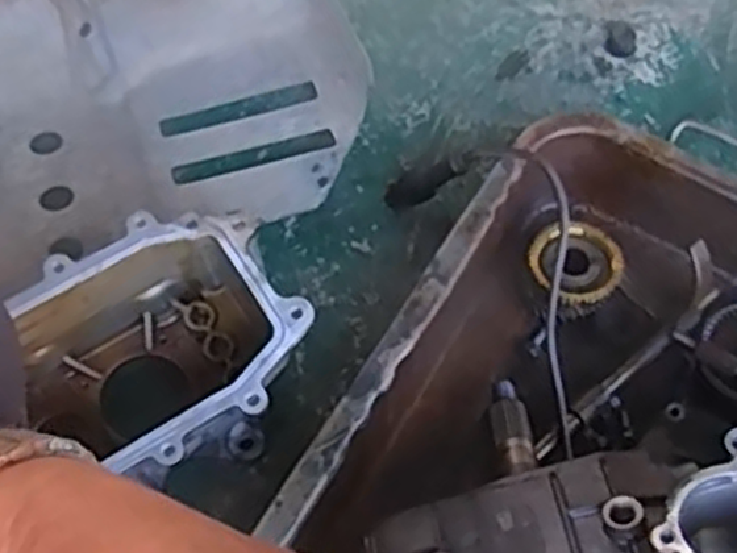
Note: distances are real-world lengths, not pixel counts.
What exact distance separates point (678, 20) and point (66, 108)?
605 mm

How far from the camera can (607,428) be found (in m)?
0.728

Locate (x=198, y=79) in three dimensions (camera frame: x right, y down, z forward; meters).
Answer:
(-0.158, -0.182, 0.911)

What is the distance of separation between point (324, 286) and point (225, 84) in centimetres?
22.4

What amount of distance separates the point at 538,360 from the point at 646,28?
1.301ft

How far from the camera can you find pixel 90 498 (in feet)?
0.787

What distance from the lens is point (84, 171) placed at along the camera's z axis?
2.819 feet

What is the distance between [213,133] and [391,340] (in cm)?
30.1

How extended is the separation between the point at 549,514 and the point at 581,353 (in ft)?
0.750

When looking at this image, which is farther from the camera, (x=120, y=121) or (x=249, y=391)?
(x=120, y=121)

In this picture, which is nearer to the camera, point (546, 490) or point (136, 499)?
point (136, 499)

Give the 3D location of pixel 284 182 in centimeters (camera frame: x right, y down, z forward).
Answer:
(-7.3, -8.2, 84.7)

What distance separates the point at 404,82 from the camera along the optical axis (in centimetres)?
93.4

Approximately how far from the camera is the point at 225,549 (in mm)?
235

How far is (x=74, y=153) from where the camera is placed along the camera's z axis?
875mm

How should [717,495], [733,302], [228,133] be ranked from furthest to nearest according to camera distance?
[228,133] → [733,302] → [717,495]

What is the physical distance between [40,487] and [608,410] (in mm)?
573

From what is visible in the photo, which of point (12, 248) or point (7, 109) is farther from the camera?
point (7, 109)

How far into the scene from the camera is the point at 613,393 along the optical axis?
749mm

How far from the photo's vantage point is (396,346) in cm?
68.7

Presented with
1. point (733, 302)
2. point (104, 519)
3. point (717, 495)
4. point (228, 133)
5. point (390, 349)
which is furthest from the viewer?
point (228, 133)

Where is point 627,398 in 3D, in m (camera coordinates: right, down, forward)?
(0.213, 0.100, 0.755)

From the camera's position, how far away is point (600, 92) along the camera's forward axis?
3.027 ft
